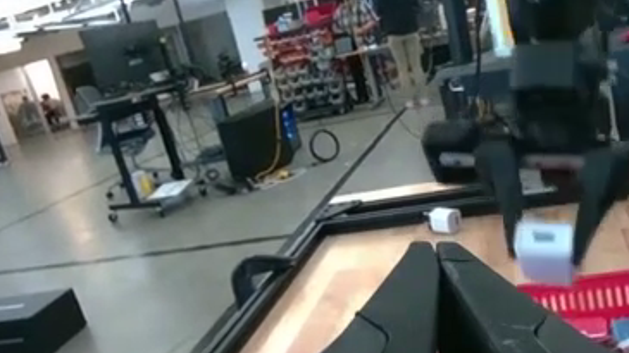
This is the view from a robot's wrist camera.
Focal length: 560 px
To move the small white block seen at column 541, row 238 toward the middle of the image, do I slide it left or right? Return JSON.
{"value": "left"}
If an object at the centre and the small white block seen at column 541, row 238 were listed from right to left, would the small white block seen at column 541, row 238 be listed after or before the centre object? Return JSON.
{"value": "before"}
